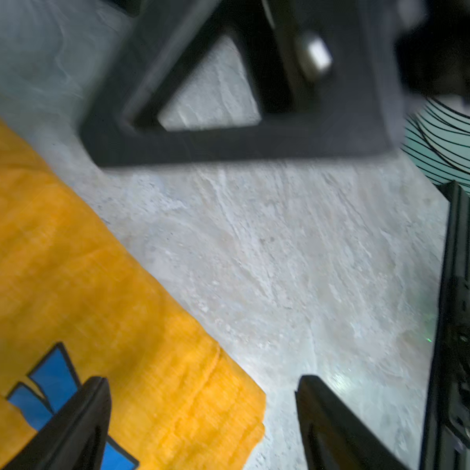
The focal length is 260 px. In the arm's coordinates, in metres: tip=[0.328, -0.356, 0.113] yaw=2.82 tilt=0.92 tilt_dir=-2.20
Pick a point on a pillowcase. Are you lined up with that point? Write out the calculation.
Pillowcase: at (15, 252)
Going straight down, the gripper lands at: (165, 375)
Error right in the image ~ -0.083 m
Error up in the image ~ 0.058 m
Image right, in the arm's axes = (cos(yaw), sin(yaw)) = (cos(2.82), sin(2.82)) = (-0.949, 0.316)
Image up, in the arm's axes = (-sin(yaw), cos(yaw)) = (-0.316, -0.949)
Move = error right * image right + error up * image up = -0.083 * (-0.949, 0.316) + 0.058 * (-0.316, -0.949) = (0.060, -0.081) m
Target = tip + move = (0.328, -0.356) + (0.060, -0.081) = (0.388, -0.437) m
Length of the move = sqrt(0.060**2 + (-0.081)**2) = 0.101 m
Lined up (within 0.02 m)? 0.101 >= 0.02, so no
